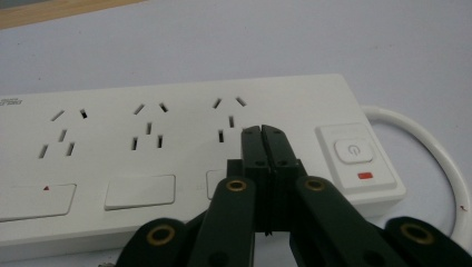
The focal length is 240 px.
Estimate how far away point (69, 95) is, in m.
0.142
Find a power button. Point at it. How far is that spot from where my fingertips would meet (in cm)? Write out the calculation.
Where the fingertips would meet: at (256, 149), depth ≈ 11.4 cm
Power button: at (353, 149), depth ≈ 12.2 cm
Forward = object depth - fingertip depth = 12.2 - 11.4 = 0.8 cm
Right of the fingertips ≈ 5.0 cm
Down from the fingertips ≈ 0.1 cm
Total distance = sqrt(forward^2 + right^2 + down^2) = sqrt(0.8^2 + 5.0^2 + 0.1^2) = 5.1 cm
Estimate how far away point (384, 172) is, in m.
0.114
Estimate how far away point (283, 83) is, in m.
0.151
